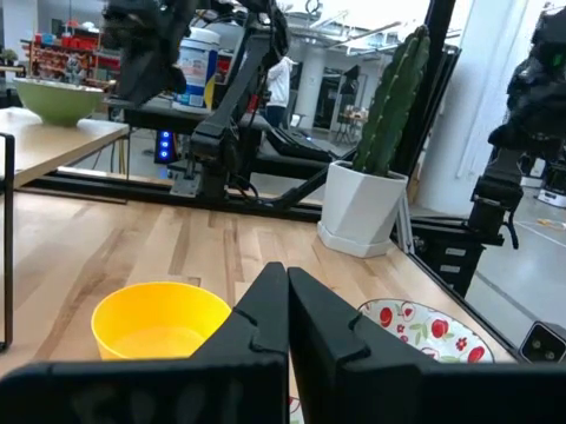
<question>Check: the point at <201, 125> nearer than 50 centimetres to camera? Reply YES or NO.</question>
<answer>NO</answer>
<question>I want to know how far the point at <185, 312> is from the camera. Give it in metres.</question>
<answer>0.401 metres</answer>
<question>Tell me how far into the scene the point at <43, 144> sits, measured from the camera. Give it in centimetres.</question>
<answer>48.1 centimetres</answer>
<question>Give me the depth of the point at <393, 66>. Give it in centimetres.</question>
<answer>67.7 centimetres</answer>
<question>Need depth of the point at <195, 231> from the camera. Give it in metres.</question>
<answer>0.727 metres</answer>
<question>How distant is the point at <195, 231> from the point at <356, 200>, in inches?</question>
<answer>12.6 inches</answer>
